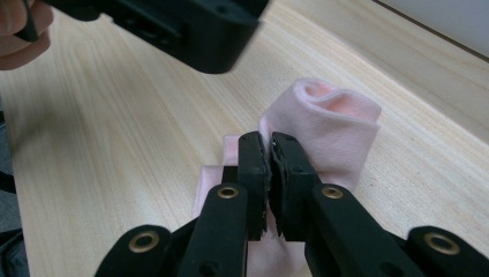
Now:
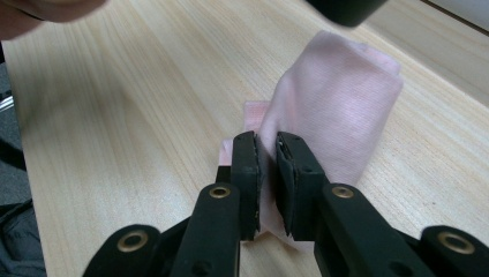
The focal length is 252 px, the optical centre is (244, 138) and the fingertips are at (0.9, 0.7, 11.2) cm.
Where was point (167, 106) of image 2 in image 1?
[151, 138]
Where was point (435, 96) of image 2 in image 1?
[415, 120]
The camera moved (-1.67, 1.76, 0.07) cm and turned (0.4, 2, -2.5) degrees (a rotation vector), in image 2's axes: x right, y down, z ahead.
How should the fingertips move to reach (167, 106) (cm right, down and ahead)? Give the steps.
Match in image 1: (151, 138)
Lens distortion: small
With the camera's turn undone = (151, 138) rotated by (-0.4, -2, 2.5) degrees = (141, 135)
Disparity in y = 135 - 106 = 29 px
Pixels from centre = 135 - 138 = -3 px
Depth = (focal length · move down - pixels from centre · move ahead) / disparity = (252 · 1.76 - (-3) · 0.07) / 29 = (443.52 - (-0.21)) / 29 = 443.73 / 29 = 15.3 cm
Right of the camera = (x - centre x) · depth / focal length = (167 - 244) · 15.3 / 252 = -4.7 cm
Down from the camera = (y - centre y) · depth / focal length = (106 - 138) · 15.3 / 252 = -1.9 cm
From the fingertips = (right, down, depth) - fingertips = (-4.7, -1.9, 15.3) - (0.9, 0.7, 11.2) = (-5.6, -2.6, 4.1) cm
Would the fingertips close on that exact spot? no
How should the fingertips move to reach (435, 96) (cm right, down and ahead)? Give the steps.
Match in image 1: (415, 120)
Lens distortion: small
With the camera's turn undone = (415, 120) rotated by (-0.4, -2, 2.5) degrees = (403, 129)
Disparity in y = 129 - 96 = 33 px
Pixels from centre = 129 - 138 = -9 px
Depth = (focal length · move down - pixels from centre · move ahead) / disparity = (252 · 1.76 - (-9) · 0.07) / 33 = (443.52 - (-0.63)) / 33 = 444.15 / 33 = 13.5 cm
Right of the camera ≈ 10.4 cm
Down from the camera ≈ -2.3 cm
From the fingertips = (right, down, depth) - fingertips = (10.4, -2.3, 13.5) - (0.9, 0.7, 11.2) = (9.5, -3.0, 2.3) cm
Would the fingertips close on that exact spot? no
